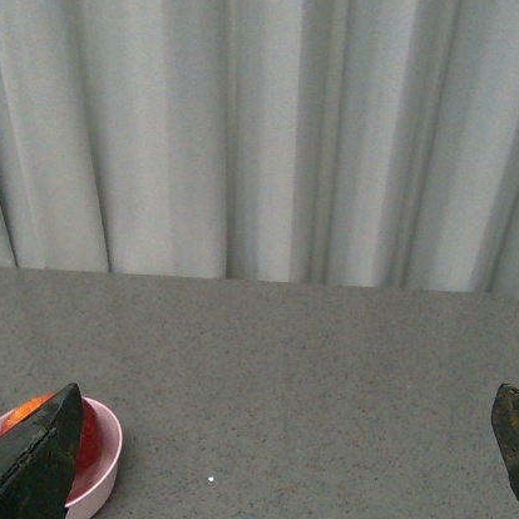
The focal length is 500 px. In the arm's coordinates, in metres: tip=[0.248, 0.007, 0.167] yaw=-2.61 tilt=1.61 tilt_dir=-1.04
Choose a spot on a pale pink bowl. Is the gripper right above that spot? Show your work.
Pale pink bowl: at (93, 498)
Spot straight below the gripper: below the picture
Error right in the picture ≈ -0.121 m
Error up in the picture ≈ 0.177 m
Picture right, in the arm's axes = (cos(yaw), sin(yaw)) = (cos(-2.61), sin(-2.61)) = (-0.862, -0.507)
Picture up, in the arm's axes = (-sin(yaw), cos(yaw)) = (0.507, -0.862)
Move = error right * picture right + error up * picture up = -0.121 * (-0.862, -0.507) + 0.177 * (0.507, -0.862) = (0.194, -0.091) m
Target = tip + move = (0.248, 0.007) + (0.194, -0.091) = (0.442, -0.084) m
Distance to move = sqrt(0.194^2 + (-0.091)^2) = 0.214 m
Lined up (within 0.02 m)? 0.214 >= 0.02, so no
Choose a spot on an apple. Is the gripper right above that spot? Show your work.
Apple: at (90, 448)
Spot straight below the gripper: below the picture
Error right in the picture ≈ -0.136 m
Error up in the picture ≈ 0.226 m
Picture right, in the arm's axes = (cos(yaw), sin(yaw)) = (cos(-2.61), sin(-2.61)) = (-0.862, -0.507)
Picture up, in the arm's axes = (-sin(yaw), cos(yaw)) = (0.507, -0.862)
Move = error right * picture right + error up * picture up = -0.136 * (-0.862, -0.507) + 0.226 * (0.507, -0.862) = (0.232, -0.126) m
Target = tip + move = (0.248, 0.007) + (0.232, -0.126) = (0.480, -0.119) m
Distance to move = sqrt(0.232^2 + (-0.126)^2) = 0.264 m
Lined up (within 0.02 m)? 0.264 >= 0.02, so no
